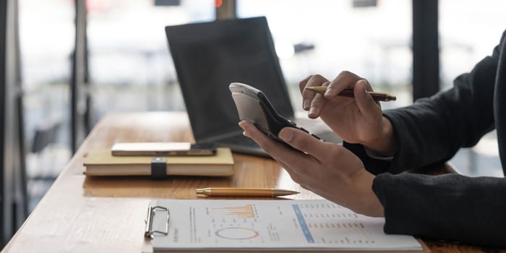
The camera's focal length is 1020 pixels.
| distance camera to the gold pen on desk located at (x=244, y=191) | 1.4 metres. |
| the closed notebook located at (x=173, y=165) camera range | 1.5 metres. |
| line length the metal clipboard clip located at (x=150, y=221) to the gold pen on desk located at (x=244, y=191) | 0.2 metres. |
| sensor-to-metal clipboard clip located at (x=150, y=221) distance | 1.2 metres. |
| pixel (x=495, y=205) vs pixel (x=274, y=87) closest | Pixel (x=495, y=205). |
